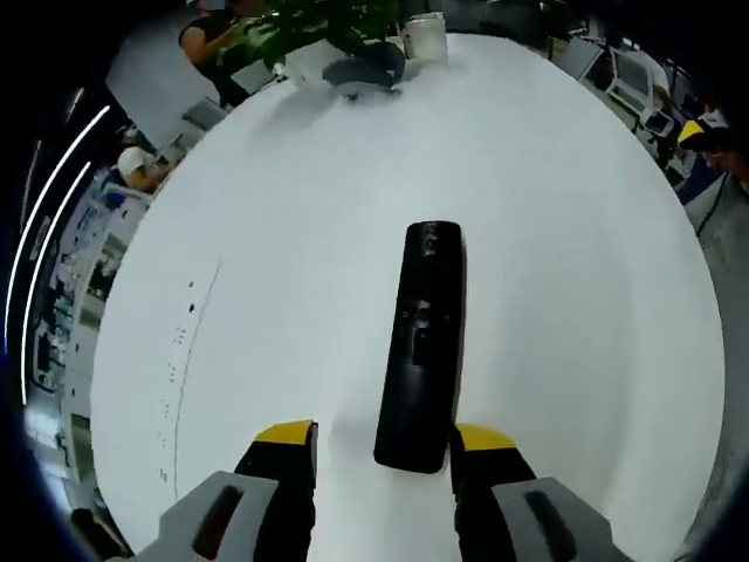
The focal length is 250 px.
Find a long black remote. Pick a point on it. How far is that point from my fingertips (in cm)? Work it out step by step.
Where the fingertips would meet: at (381, 394), depth ≈ 12.4 cm
Long black remote: at (414, 424), depth ≈ 11.8 cm
Ahead = object depth - fingertip depth = 11.8 - 12.4 = -0.6 cm
Right of the fingertips ≈ 1.8 cm
Down from the fingertips ≈ 1.5 cm
Straight-line distance = sqrt(ahead^2 + right^2 + down^2) = sqrt((-0.6)^2 + 1.8^2 + 1.5^2) = 2.4 cm
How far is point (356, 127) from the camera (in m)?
0.26
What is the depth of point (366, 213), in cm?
19.7
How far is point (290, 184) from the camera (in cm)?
24.2
